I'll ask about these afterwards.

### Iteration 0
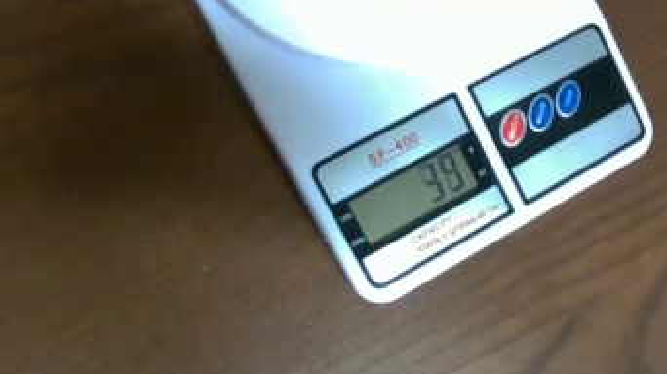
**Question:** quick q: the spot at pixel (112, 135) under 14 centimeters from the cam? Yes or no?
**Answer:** no


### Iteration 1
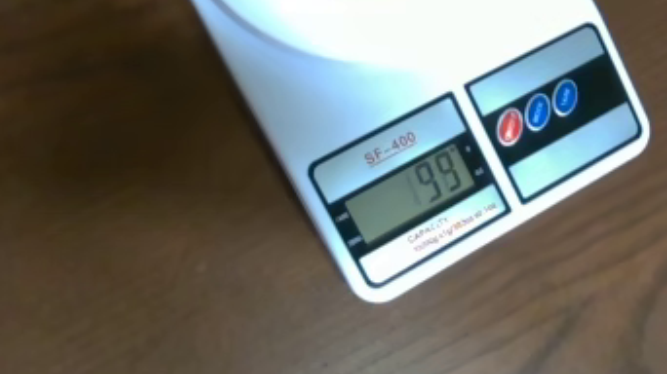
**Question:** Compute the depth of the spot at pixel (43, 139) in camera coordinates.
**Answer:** About 26.3 centimeters from the camera.


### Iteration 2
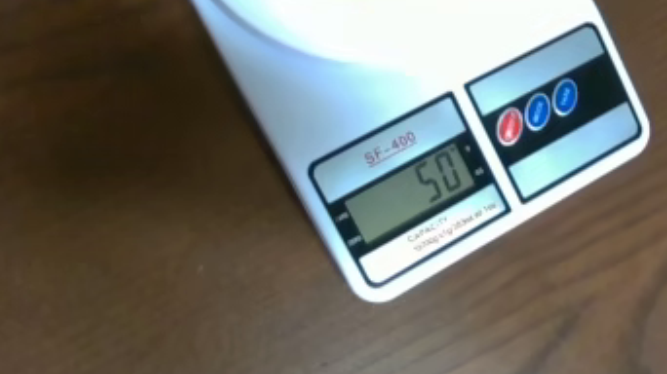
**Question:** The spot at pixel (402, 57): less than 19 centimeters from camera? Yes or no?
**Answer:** no


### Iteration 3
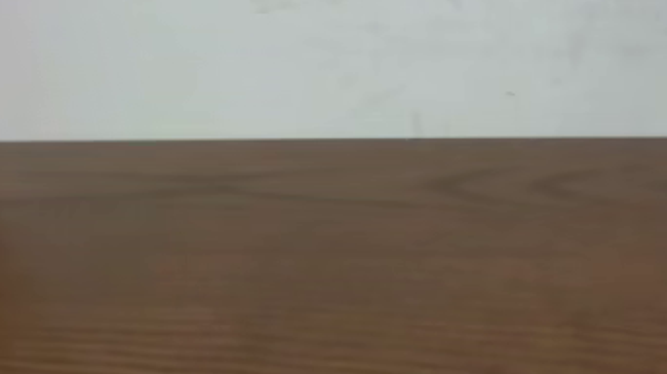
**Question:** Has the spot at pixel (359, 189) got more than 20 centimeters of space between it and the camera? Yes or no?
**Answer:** yes

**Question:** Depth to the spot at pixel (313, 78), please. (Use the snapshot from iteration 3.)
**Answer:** I'd estimate 60.5 centimeters.

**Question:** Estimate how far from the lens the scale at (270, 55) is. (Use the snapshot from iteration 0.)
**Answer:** Around 25.3 centimeters.

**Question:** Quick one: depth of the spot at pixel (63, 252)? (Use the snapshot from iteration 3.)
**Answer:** Close to 48.2 centimeters.

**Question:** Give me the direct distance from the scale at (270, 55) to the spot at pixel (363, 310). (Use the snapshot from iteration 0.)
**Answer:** Around 10.8 centimeters, point to point.

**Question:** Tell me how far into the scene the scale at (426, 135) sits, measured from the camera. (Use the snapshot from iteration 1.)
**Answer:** Around 25.3 centimeters.

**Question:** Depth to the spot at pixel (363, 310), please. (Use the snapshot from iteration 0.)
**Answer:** I'd estimate 26.2 centimeters.

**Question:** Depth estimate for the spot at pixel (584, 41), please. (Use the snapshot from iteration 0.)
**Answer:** Its depth is about 26.8 centimeters.

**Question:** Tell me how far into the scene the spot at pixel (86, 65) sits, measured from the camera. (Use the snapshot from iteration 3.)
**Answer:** It's 64.1 centimeters away.

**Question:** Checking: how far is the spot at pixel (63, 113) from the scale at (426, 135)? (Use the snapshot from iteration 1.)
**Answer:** That's roughly 14.3 centimeters.

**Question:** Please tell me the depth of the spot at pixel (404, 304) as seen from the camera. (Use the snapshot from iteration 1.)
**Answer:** Approximately 26.2 centimeters.

